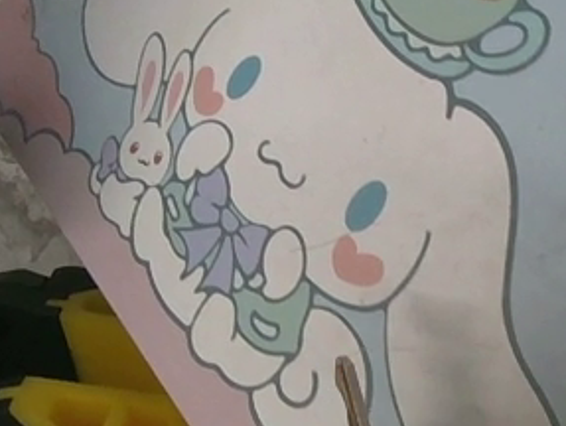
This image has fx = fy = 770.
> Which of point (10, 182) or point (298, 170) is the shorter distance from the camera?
Point (298, 170)
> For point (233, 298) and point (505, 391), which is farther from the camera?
Point (233, 298)
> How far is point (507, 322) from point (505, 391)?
0.008 meters
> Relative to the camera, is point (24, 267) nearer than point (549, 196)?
No
